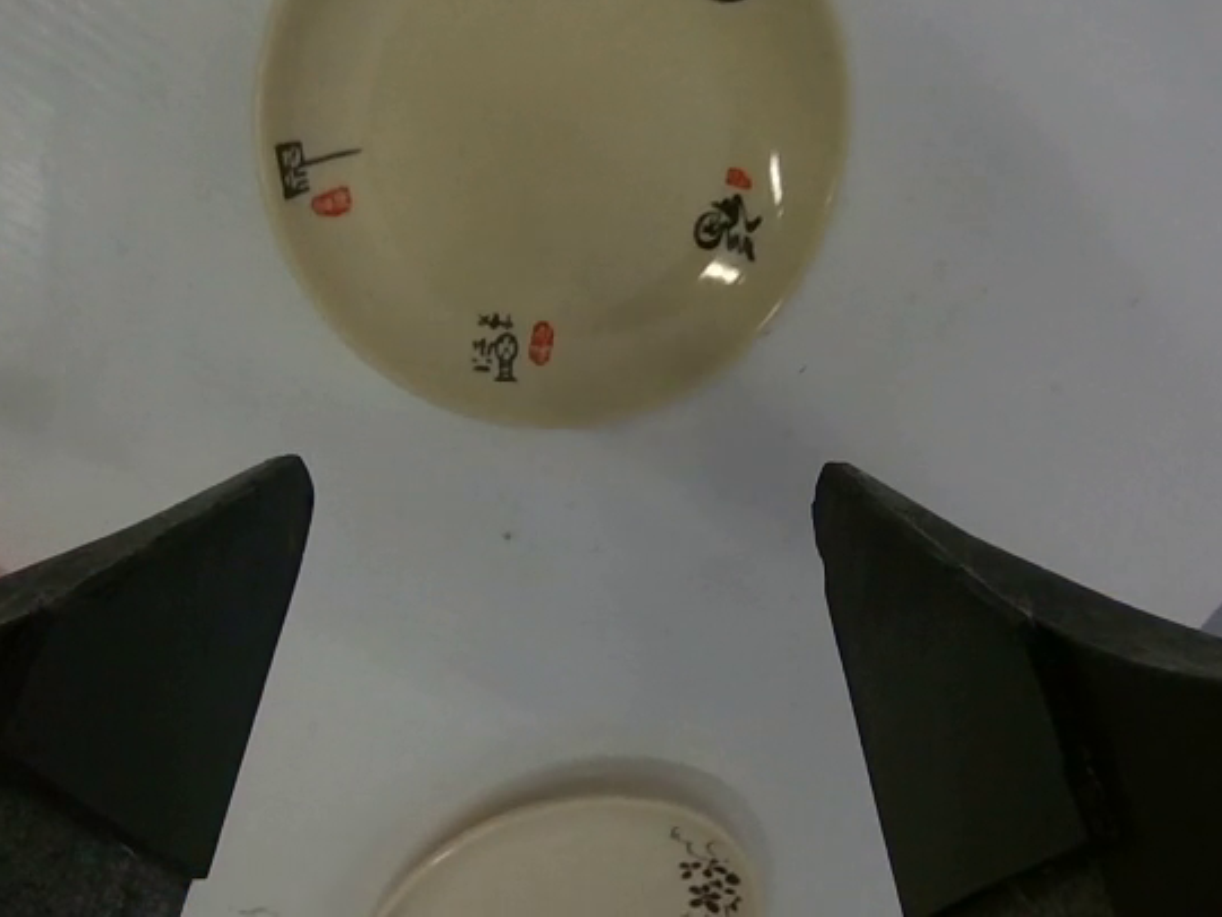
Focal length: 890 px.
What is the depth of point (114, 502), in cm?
23.9
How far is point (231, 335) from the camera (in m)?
0.232
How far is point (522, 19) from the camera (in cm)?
22.3
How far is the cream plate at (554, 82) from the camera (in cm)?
23.7
